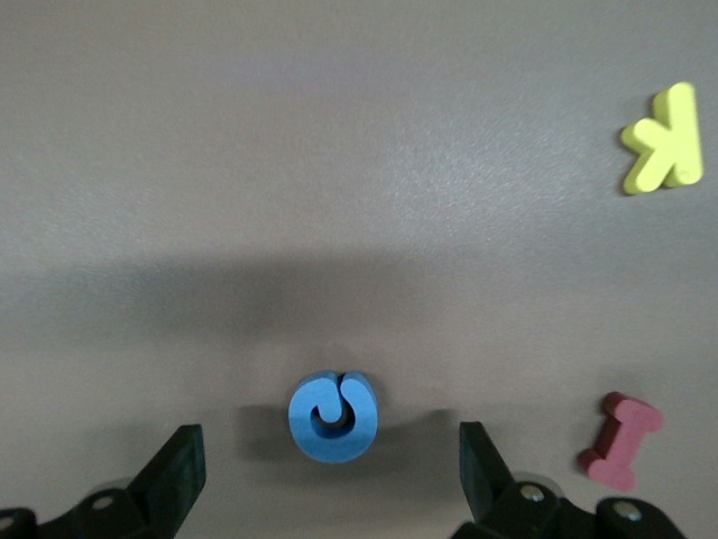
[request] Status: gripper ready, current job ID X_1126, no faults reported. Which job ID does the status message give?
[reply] The job ID given is X_1126.
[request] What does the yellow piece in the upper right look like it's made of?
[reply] It looks like it's made of foam or plastic.
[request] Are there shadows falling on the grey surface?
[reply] Yes, there are soft dark shadows on the surface.
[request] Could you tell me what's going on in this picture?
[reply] Three colourful letter-shaped pieces, one blue, one yellow and one pinkish red, lie spread out on a plain grey surface, with two dark gripper fingers reaching in from the bottom edge.
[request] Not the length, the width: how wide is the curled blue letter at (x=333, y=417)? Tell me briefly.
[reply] About 3.1 centimetres, judging by the image.
